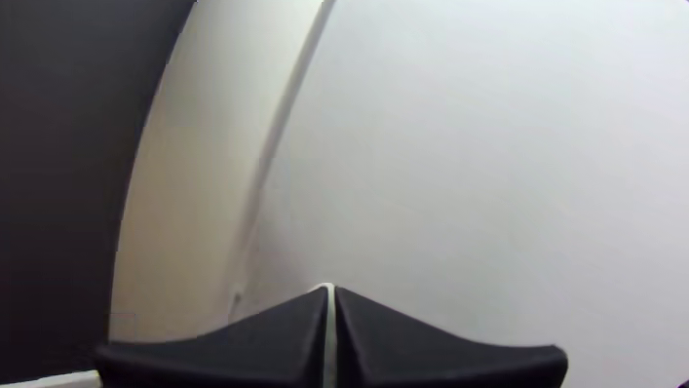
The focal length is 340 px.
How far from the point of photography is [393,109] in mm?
627

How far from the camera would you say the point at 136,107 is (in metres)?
0.91

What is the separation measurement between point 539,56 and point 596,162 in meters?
0.21

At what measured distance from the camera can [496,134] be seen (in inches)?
21.47

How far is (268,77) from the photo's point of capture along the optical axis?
0.73 m

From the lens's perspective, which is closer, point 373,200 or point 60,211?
point 373,200

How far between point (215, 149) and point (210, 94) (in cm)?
16.0

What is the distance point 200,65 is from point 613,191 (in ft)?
3.37

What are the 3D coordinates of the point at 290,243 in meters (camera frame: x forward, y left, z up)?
(0.708, 0.114, -0.105)

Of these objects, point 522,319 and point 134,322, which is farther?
point 134,322

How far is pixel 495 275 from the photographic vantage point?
21.23 inches

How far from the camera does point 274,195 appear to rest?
2.402 feet

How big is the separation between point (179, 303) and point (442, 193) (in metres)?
0.77

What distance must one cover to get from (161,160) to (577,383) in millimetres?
1185

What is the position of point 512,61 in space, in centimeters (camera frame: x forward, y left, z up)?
(52.8, -30.8, 24.4)

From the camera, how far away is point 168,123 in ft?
2.94

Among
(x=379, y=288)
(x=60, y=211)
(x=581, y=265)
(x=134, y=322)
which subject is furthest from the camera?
(x=134, y=322)

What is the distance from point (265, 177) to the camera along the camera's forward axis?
744 mm

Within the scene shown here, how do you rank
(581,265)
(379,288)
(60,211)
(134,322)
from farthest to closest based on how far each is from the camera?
(134,322) → (60,211) → (379,288) → (581,265)

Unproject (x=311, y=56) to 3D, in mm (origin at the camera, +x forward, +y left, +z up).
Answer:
(708, 72, 310)

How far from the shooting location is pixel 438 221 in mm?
586

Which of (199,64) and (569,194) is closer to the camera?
(569,194)

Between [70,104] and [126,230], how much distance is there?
48.3 cm
